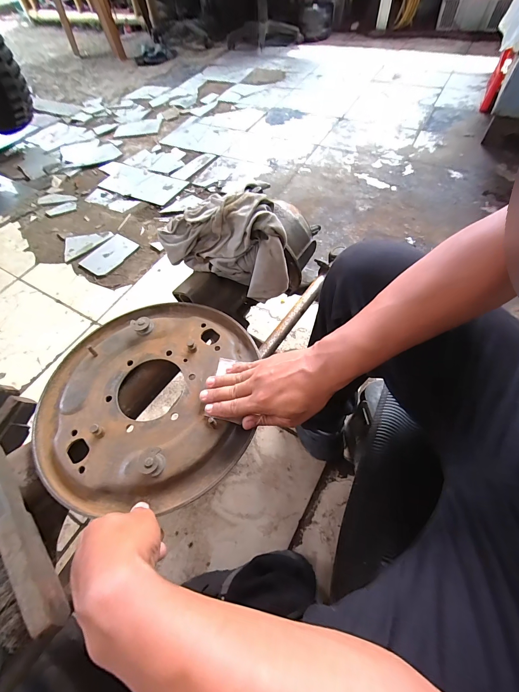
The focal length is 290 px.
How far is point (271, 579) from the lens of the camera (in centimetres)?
43.9

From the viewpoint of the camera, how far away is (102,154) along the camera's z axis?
1.418 metres

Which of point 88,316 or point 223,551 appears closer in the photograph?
point 223,551

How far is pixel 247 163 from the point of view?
1234 millimetres

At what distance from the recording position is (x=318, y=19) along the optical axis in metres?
1.903

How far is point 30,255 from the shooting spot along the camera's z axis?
1066mm

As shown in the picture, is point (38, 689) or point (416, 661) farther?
point (38, 689)

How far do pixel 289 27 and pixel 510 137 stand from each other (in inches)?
67.19

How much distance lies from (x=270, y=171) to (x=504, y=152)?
940mm

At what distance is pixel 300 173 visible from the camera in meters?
1.251

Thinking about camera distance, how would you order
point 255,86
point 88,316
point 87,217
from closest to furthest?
point 88,316, point 87,217, point 255,86

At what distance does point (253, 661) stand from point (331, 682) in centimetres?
4.1

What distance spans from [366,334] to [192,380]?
23.3 centimetres

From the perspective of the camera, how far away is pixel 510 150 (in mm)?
1149

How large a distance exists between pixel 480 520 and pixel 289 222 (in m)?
0.496

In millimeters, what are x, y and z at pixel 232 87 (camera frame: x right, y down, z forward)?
(-162, -1530, 1709)

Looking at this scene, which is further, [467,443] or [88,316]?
[88,316]

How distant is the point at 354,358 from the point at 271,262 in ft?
0.758

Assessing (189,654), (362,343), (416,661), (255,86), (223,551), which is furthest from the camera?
(255,86)

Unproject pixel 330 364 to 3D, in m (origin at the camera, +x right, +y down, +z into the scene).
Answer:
(0.074, 0.019, 0.300)

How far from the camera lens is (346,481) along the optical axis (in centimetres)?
64.4

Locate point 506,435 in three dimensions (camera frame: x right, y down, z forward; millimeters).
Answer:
(256, 93, 299)

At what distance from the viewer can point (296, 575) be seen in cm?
45.0
